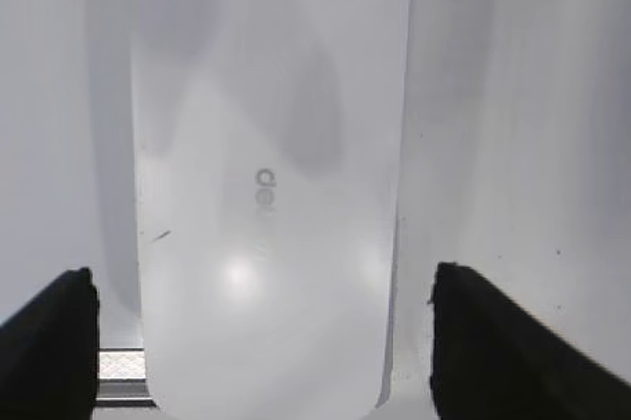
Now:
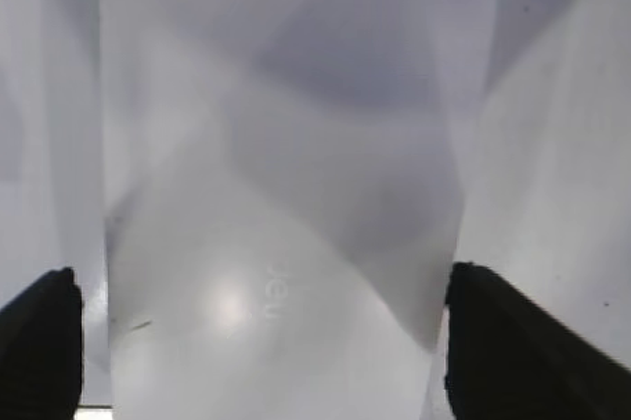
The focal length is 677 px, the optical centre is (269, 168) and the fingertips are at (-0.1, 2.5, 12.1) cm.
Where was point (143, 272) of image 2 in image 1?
[162, 190]
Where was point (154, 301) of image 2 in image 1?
[172, 215]
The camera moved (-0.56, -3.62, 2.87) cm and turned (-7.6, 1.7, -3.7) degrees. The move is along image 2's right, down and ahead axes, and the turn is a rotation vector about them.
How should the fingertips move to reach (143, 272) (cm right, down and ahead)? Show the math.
Same point in image 1: (162, 190)
Lens distortion: small
With the camera's turn undone = (162, 190) rotated by (7.6, -1.7, 3.7) degrees = (142, 92)
Parallax in y = 92 - 272 = -180 px
Pixels from centre = 92 - 168 = -76 px
Depth = (focal length * move down - pixels from centre * move ahead) / parallax = (677 * (-3.62) - (-76) * 2.87) / (-180) = (-2450.74 - (-218.12)) / (-180) = -2232.62 / (-180) = 12.4 cm
Right of the camera = (x - centre x) * depth / focal length = (143 - 269) * 12.4 / 677 = -2.3 cm
Down from the camera = (y - centre y) * depth / focal length = (272 - 168) * 12.4 / 677 = 1.9 cm
Offset = (right, down, depth) - fingertips = (-2.3, 1.9, 12.4) - (-0.1, 2.5, 12.1) = (-2.2, -0.6, 0.3) cm
If I closed now, would that point be between the fingertips? maybe
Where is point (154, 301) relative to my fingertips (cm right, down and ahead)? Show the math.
Same point in image 1: (172, 215)
Lens distortion: small
With the camera's turn undone = (172, 215) rotated by (7.6, -1.7, 3.7) degrees = (151, 118)
Parallax in y = 118 - 301 = -183 px
Pixels from centre = 118 - 168 = -50 px
Depth = (focal length * move down - pixels from centre * move ahead) / parallax = (677 * (-3.62) - (-50) * 2.87) / (-183) = (-2450.74 - (-143.5)) / (-183) = -2307.24 / (-183) = 12.6 cm
Right of the camera = (x - centre x) * depth / focal length = (154 - 269) * 12.6 / 677 = -2.1 cm
Down from the camera = (y - centre y) * depth / focal length = (301 - 168) * 12.6 / 677 = 2.5 cm
Offset = (right, down, depth) - fingertips = (-2.1, 2.5, 12.6) - (-0.1, 2.5, 12.1) = (-2.0, 0.0, 0.5) cm
If I closed now, would that point be between the fingertips? maybe
